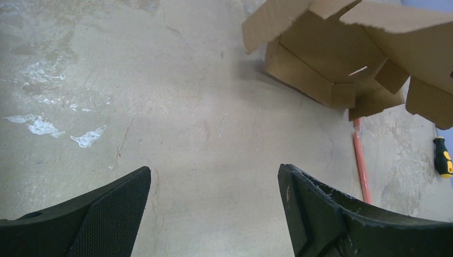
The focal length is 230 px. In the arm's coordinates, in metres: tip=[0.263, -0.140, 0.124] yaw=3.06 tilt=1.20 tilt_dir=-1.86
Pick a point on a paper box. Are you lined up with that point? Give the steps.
Paper box: pixel (348, 45)
Where the gripper would land if it went straight down: (171, 181)
Offset right in the image ≈ 0.195 m
Offset up in the image ≈ 0.177 m
Image right, in the arm's axes = (cos(yaw), sin(yaw)) = (cos(3.06), sin(3.06)) = (-0.997, 0.082)
Image up, in the arm's axes = (-sin(yaw), cos(yaw)) = (-0.082, -0.997)
Move = offset right × image right + offset up × image up = 0.195 × (-0.997, 0.082) + 0.177 × (-0.082, -0.997) = (-0.209, -0.160) m
New position = tip + move = (0.263, -0.140) + (-0.209, -0.160) = (0.054, -0.300) m
Length of the move = √((-0.209)² + (-0.160)²) = 0.263 m
Lined up (within 0.02 m)? 0.263 ≥ 0.02, so no
